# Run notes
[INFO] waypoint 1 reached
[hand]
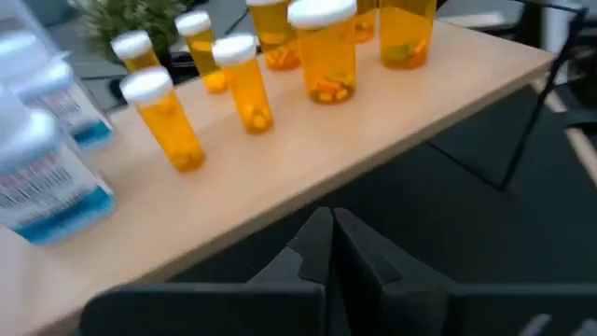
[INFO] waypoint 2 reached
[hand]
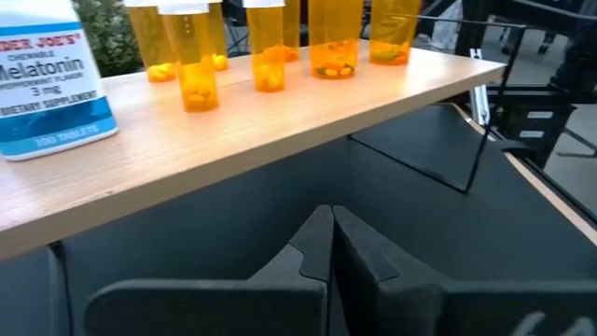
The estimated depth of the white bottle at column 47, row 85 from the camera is 13.2 centimetres.
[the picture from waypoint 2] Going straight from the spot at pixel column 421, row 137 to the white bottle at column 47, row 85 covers 46.8 centimetres.
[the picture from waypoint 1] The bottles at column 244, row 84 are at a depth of 18.9 centimetres.
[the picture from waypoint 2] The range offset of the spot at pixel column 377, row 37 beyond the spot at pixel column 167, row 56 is 4.0 centimetres.
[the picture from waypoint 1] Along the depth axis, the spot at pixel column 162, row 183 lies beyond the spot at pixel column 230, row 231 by 3.5 centimetres.
